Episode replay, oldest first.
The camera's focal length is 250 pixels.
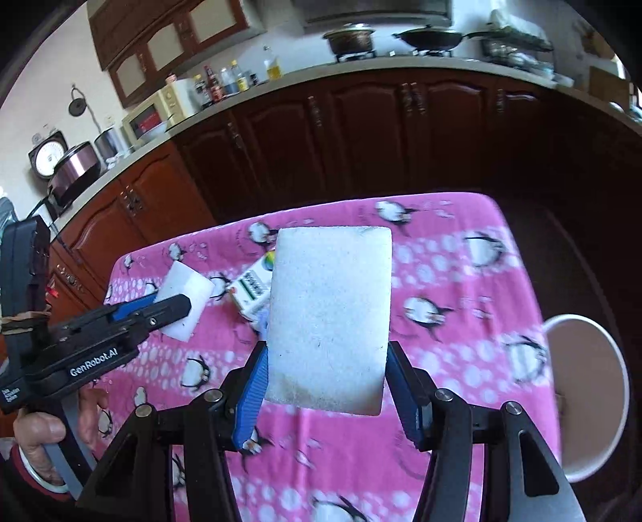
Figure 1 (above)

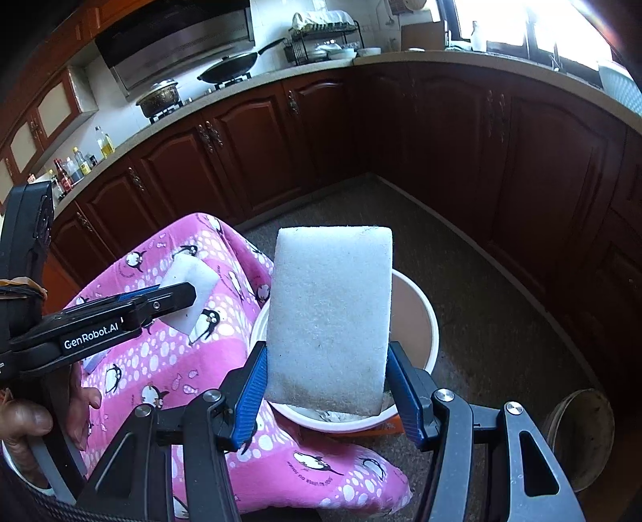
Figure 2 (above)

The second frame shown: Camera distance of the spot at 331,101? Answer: The spot at 331,101 is at a depth of 103.6 centimeters.
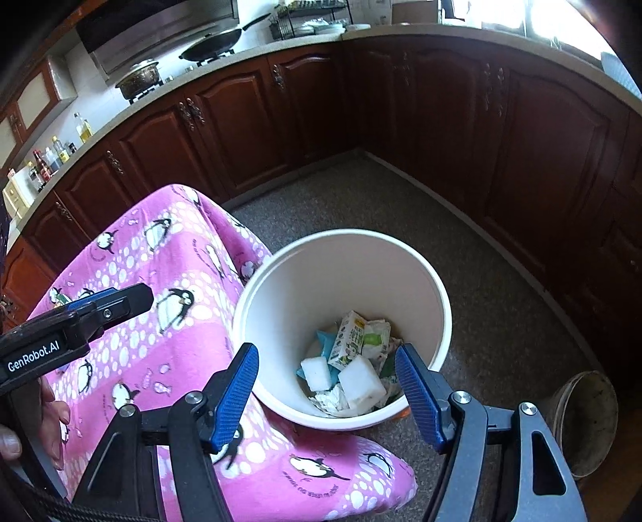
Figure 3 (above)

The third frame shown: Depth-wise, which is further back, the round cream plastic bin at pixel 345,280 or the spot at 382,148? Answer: Of the round cream plastic bin at pixel 345,280 and the spot at 382,148, the more remote from the camera is the spot at 382,148.
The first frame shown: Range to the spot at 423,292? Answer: From where the picture was taken, the spot at 423,292 is about 26.8 centimeters away.
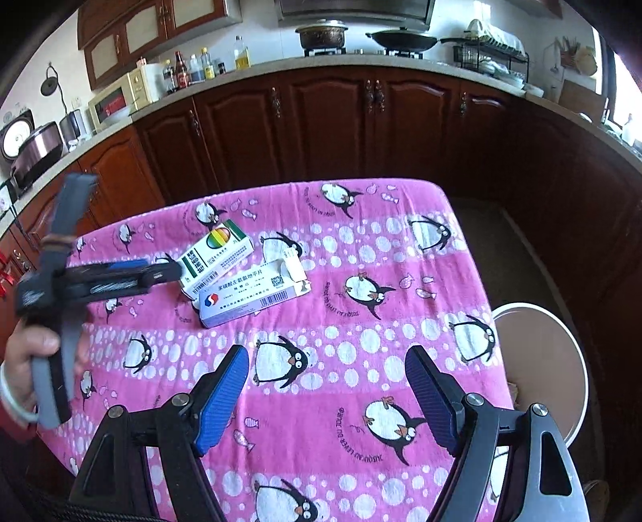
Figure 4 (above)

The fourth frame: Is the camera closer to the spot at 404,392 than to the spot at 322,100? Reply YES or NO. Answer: YES
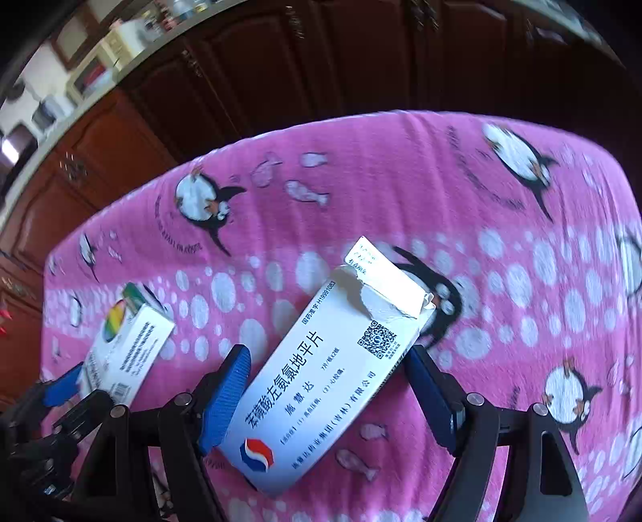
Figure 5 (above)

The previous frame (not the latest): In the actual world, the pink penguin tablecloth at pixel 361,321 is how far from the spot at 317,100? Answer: The pink penguin tablecloth at pixel 361,321 and the spot at 317,100 are 102.8 centimeters apart.
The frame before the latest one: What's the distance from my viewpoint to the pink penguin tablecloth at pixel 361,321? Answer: The pink penguin tablecloth at pixel 361,321 has a depth from the camera of 24.3 centimeters.
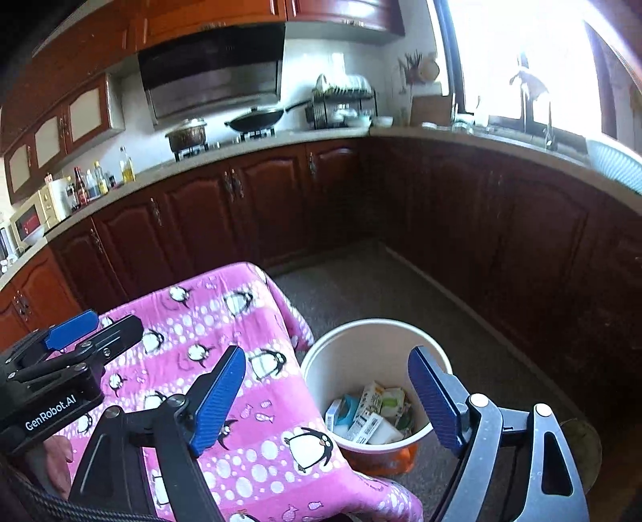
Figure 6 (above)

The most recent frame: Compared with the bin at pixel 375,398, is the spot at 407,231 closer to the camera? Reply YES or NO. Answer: NO
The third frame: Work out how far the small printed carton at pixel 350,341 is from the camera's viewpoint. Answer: The z-distance from the camera to the small printed carton at pixel 350,341 is 46.1 centimeters.
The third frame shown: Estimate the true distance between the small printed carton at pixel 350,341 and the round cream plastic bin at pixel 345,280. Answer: The small printed carton at pixel 350,341 and the round cream plastic bin at pixel 345,280 sit about 11.9 centimeters from each other.
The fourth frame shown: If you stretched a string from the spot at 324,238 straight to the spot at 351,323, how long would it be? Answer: The segment joining the spot at 324,238 and the spot at 351,323 has a length of 12.0 centimeters.
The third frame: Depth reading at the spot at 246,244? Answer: From where the picture was taken, the spot at 246,244 is about 45.4 centimeters away.
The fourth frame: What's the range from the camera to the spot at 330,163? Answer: The estimated depth of the spot at 330,163 from the camera is 109.9 centimeters.
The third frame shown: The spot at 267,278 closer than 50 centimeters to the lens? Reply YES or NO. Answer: YES
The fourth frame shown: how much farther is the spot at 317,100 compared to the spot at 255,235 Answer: Along the optical axis, the spot at 317,100 is offset behind the spot at 255,235 by 52.4 centimeters.
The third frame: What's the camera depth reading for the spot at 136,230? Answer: The depth of the spot at 136,230 is 29.9 centimeters.
